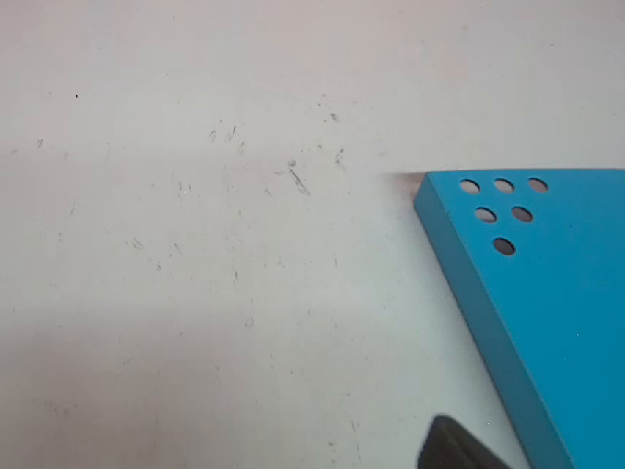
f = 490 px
Q1. Find the difference in distance from the camera, the spot at pixel 463,217 versus the spot at pixel 298,426.
A1. The spot at pixel 463,217 sits 4.8 centimeters further back.

Q2. Could you estimate how far the spot at pixel 588,343 is from the camera?
A2. 21.1 centimeters or so.

Q3. At what distance from the camera does the spot at pixel 124,97 appear?
A3. Looks like 26.5 centimeters.

Q4. What is the depth value of the spot at pixel 379,318?
A4. Around 21.8 centimeters.

